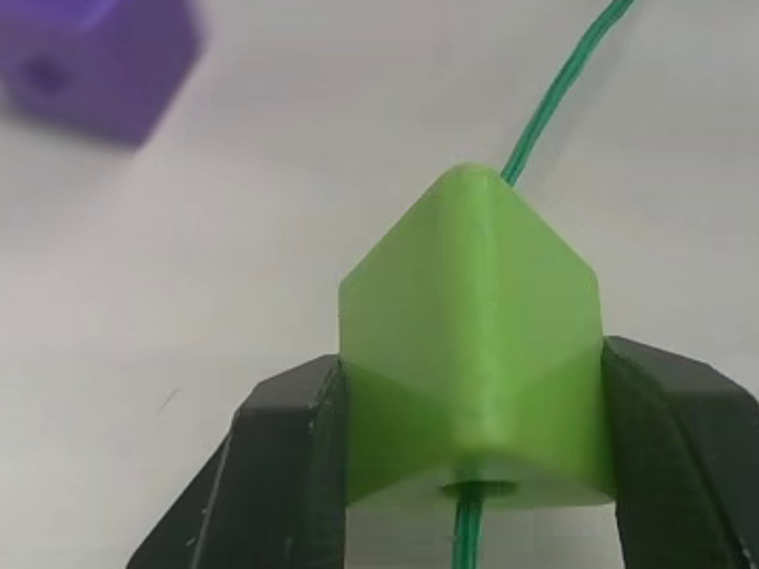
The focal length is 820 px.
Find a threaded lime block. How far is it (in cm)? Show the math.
Location: (474, 340)
Edge pixels: (459, 167), (480, 486)
Size in the image = √((480 − 459)² + (486 − 167)²) = 320 px
Physical size ≈ 3.3 cm
Distance from the camera = focal length × physical size ÷ size in the image = 820 × 3.3 ÷ 320 = 8.5 cm
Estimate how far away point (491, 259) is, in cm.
8.3
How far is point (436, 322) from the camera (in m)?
0.083
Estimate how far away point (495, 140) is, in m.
0.149
